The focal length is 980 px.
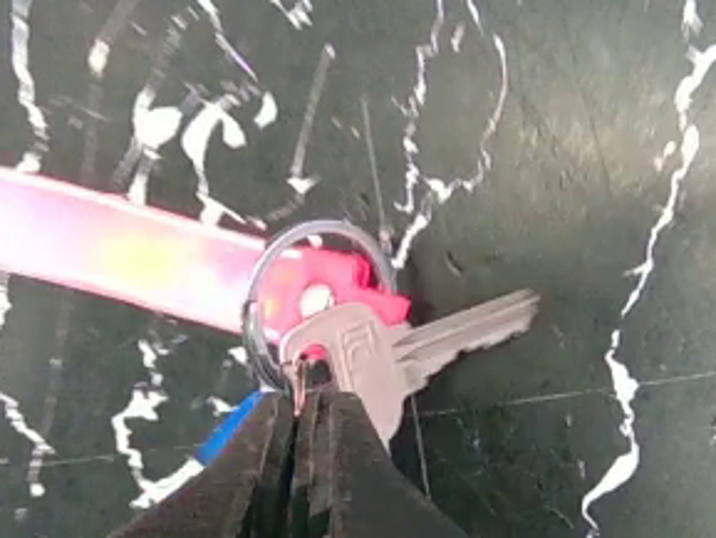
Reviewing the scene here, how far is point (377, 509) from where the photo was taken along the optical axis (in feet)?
0.306

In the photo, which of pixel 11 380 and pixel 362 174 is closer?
pixel 362 174

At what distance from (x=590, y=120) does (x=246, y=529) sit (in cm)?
11.6

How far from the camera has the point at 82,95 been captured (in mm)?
206

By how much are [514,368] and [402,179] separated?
42 mm

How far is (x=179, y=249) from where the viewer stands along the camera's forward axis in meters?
0.198

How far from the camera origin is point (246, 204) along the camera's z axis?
0.648 ft

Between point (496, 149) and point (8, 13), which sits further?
point (8, 13)

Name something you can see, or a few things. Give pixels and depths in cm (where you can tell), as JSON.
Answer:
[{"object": "small metal keyring", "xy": [315, 281]}, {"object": "slim pink key", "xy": [82, 246], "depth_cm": 20.2}, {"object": "silvery key", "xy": [432, 343], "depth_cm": 18.3}]

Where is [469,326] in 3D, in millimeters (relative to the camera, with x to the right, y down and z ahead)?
(21, 11, 183)

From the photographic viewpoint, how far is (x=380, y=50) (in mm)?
190

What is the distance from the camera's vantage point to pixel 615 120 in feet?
0.586

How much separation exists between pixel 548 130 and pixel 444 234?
27mm

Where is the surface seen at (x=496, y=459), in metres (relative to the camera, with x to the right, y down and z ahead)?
(0.027, 0.036, 0.186)

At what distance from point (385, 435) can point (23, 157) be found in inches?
3.91

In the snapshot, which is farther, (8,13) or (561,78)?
(8,13)

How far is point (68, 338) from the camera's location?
209mm

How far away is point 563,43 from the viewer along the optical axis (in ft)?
0.593
